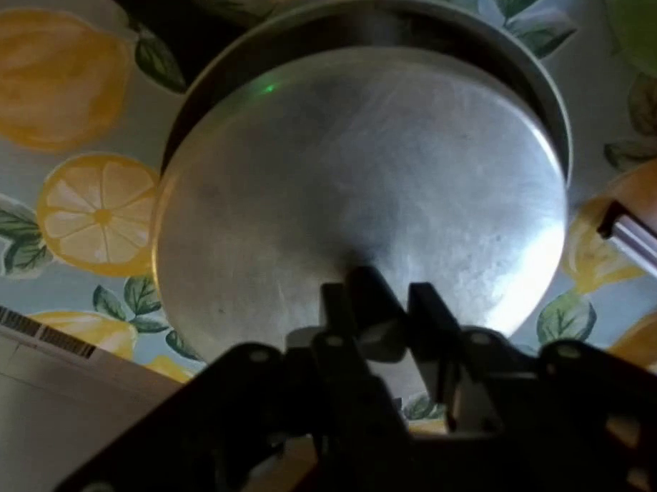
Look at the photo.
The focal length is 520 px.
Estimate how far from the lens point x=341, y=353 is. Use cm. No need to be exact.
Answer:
About 12cm
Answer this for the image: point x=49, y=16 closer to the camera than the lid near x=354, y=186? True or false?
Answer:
False
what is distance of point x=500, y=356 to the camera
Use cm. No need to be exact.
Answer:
About 12cm
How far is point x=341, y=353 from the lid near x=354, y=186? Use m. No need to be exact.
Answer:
About 0.06m
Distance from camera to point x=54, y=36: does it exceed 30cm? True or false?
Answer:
False
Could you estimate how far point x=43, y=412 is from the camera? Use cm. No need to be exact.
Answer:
About 132cm
